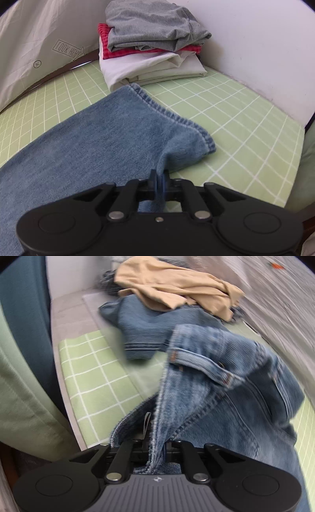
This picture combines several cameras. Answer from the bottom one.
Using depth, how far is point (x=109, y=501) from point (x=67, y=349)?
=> 279 mm
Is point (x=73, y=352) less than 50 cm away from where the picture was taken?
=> Yes
